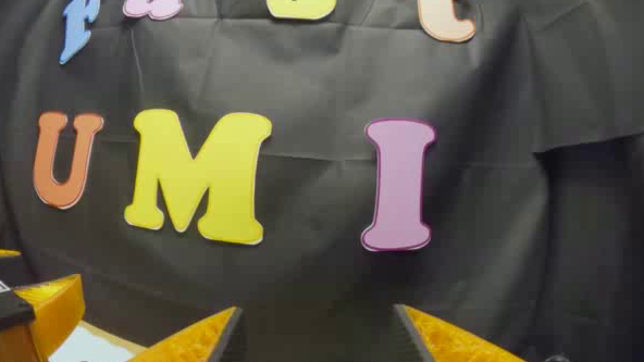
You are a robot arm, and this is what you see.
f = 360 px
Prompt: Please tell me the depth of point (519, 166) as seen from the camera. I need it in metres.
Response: 0.816 m

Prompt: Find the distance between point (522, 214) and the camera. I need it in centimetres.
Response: 79.9 cm

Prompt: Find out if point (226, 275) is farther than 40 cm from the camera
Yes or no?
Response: yes

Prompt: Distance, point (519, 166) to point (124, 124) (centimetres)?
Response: 102.2 cm

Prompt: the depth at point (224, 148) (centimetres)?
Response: 79.1 cm

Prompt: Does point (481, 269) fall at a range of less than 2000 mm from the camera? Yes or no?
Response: yes

